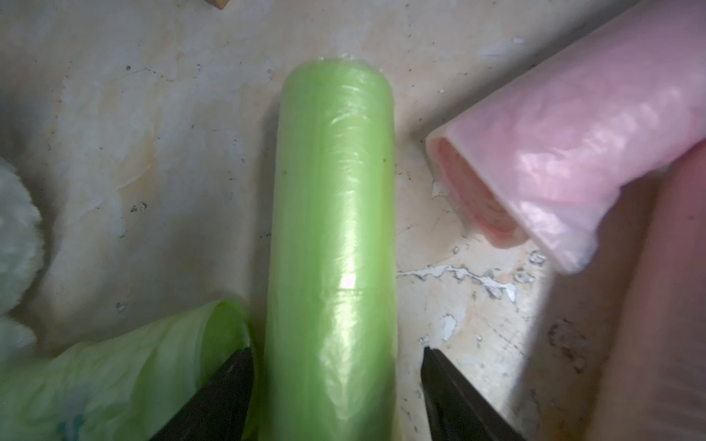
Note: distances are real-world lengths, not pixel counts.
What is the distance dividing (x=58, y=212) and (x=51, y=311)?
57 mm

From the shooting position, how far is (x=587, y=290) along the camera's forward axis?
4.26 inches

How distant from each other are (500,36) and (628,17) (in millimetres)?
52

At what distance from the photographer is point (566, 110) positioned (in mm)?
77

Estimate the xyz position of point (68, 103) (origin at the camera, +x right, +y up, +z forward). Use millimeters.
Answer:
(-185, 76, 167)

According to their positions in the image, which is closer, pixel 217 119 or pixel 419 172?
pixel 419 172

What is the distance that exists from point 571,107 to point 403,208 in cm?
6.8

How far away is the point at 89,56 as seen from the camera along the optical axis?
0.554 ft

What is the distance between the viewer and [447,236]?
0.12m

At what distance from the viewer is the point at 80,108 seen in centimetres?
16.4

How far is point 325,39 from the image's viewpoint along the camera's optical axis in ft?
0.47

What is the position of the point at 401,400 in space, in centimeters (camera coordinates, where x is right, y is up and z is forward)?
(2.8, -7.6, 11.3)

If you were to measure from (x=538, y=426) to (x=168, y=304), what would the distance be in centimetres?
18.6

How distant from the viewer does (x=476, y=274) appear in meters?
0.12

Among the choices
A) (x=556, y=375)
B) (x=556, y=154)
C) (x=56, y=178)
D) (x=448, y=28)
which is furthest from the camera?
(x=56, y=178)

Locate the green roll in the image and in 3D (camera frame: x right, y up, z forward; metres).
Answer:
(332, 191), at (-0.003, 0.010, 0.085)

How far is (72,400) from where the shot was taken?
9.4 centimetres

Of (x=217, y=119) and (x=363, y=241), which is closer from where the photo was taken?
(x=363, y=241)
